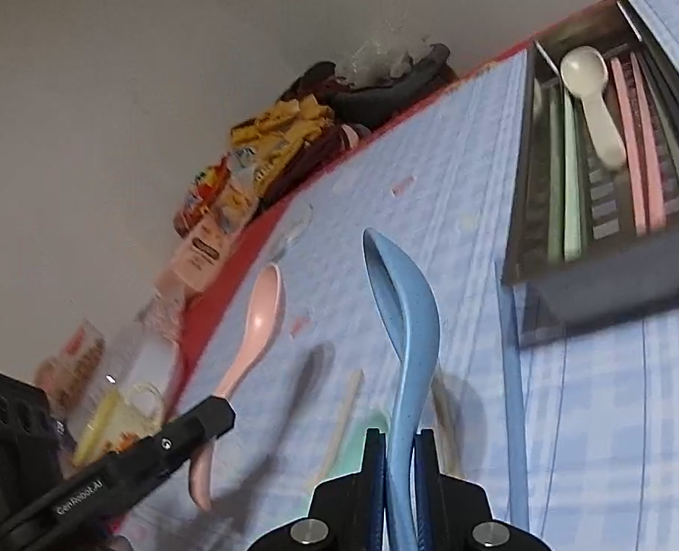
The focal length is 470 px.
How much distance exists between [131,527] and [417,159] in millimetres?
496

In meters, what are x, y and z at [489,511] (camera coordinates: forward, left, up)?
(0.084, -0.030, -0.048)

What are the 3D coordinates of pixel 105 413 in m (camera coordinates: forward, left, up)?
(0.435, 0.251, -0.137)

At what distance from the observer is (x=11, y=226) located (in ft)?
2.536

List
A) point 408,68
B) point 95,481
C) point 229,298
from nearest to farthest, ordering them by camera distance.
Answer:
point 95,481 → point 229,298 → point 408,68

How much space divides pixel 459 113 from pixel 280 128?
0.739 m

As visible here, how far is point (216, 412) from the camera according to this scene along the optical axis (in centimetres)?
23.4

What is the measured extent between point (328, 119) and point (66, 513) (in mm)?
1023

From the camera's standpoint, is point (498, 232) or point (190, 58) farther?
point (190, 58)

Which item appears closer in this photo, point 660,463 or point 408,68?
point 660,463

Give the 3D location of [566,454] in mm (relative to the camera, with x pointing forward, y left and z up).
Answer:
(142, -80, -63)

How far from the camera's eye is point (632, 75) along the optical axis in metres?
0.256

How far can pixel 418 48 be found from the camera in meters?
1.014

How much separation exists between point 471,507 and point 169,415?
526 mm

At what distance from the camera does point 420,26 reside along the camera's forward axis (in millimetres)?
1171

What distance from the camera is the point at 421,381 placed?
125mm

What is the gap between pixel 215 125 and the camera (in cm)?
116.3

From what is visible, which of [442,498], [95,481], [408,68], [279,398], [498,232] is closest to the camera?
[442,498]

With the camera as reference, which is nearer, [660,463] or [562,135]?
[660,463]

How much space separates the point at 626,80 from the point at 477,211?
0.146 metres

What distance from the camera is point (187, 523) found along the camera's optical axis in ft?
1.079

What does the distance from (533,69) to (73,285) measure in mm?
874

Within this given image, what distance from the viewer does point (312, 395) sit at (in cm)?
31.0
